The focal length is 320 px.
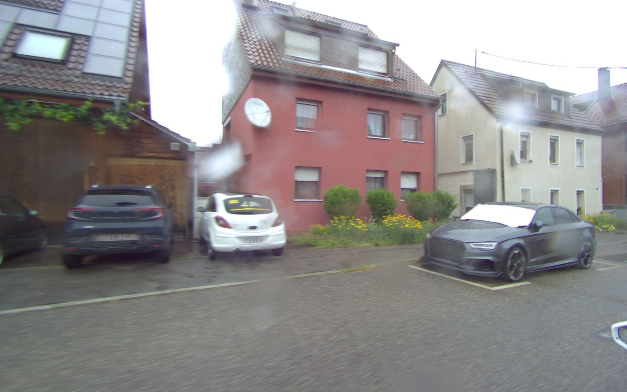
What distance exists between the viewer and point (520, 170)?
16.4 meters

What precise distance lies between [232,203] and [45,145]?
623cm

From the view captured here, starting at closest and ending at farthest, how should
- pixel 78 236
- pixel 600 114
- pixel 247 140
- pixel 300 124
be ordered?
pixel 78 236 < pixel 247 140 < pixel 300 124 < pixel 600 114

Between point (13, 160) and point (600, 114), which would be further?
point (600, 114)

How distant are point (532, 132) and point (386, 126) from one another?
360 inches

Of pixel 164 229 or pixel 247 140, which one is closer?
pixel 164 229

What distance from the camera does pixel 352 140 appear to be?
12461 mm

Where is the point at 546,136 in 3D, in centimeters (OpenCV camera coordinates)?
(1254, -323, 1746)

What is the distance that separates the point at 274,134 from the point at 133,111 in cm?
431

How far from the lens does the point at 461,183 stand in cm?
1747

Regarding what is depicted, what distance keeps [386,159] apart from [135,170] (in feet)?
29.5

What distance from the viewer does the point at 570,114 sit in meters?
19.4

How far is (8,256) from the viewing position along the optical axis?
6762mm

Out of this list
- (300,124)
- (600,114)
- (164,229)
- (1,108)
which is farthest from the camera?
(600,114)

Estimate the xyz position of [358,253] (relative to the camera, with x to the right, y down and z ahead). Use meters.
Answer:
(1.01, 1.29, 7.73)

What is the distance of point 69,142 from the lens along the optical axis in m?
9.06

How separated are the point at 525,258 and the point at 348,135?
25.2ft

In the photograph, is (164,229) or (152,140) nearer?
(164,229)

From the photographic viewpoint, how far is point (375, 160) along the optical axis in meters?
12.9

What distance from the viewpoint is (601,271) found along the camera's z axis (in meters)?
6.70

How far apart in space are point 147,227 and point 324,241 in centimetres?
437

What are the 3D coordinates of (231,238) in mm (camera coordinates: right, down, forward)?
(-1777, 802, 6745)

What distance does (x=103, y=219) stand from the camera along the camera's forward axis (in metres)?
5.78
